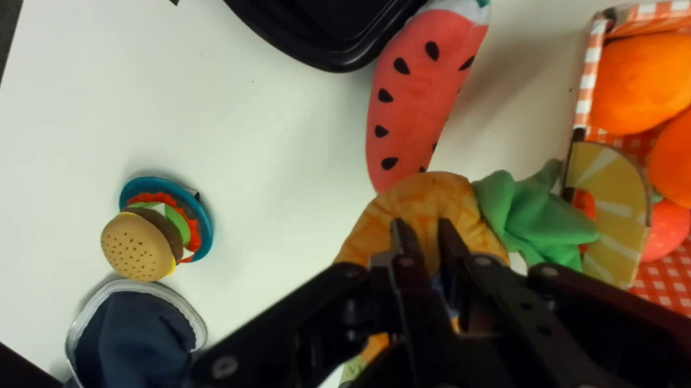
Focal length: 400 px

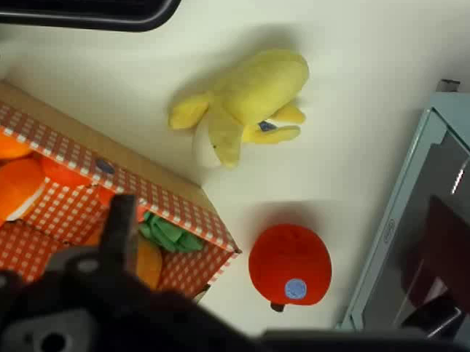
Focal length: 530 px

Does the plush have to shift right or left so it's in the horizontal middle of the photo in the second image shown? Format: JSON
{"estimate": "right"}
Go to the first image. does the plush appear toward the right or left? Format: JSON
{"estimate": "right"}
